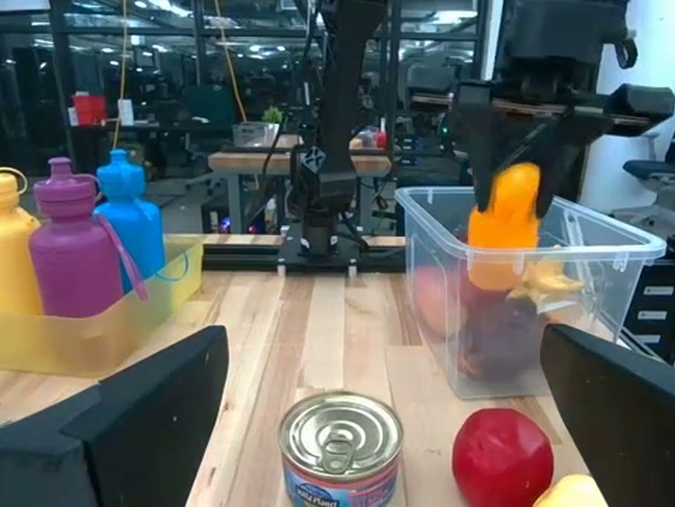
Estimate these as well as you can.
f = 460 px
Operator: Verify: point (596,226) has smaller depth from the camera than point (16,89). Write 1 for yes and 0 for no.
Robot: 1
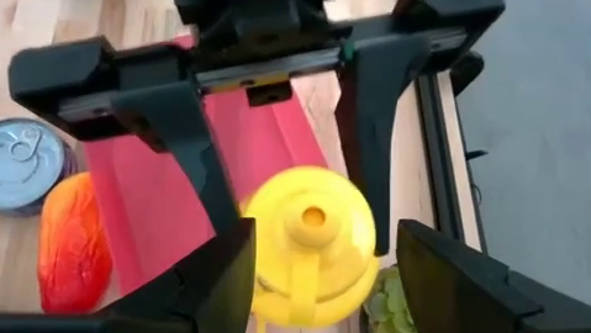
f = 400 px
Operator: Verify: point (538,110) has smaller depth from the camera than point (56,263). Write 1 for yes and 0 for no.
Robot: 0
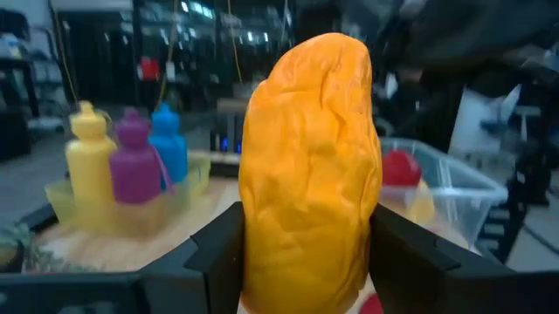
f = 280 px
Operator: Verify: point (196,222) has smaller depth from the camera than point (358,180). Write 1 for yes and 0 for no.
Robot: 0
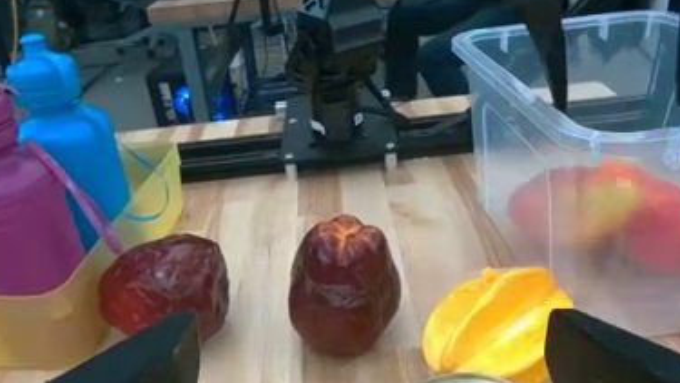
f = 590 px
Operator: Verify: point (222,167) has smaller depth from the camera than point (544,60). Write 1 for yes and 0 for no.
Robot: 0
